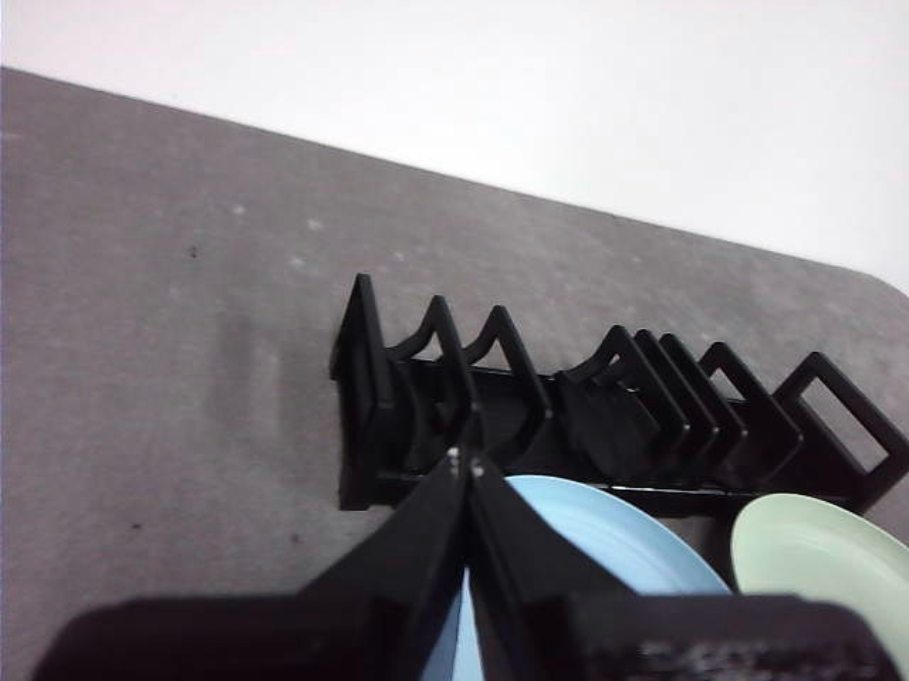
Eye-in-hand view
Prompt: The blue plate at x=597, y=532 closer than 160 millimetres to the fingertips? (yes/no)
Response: no

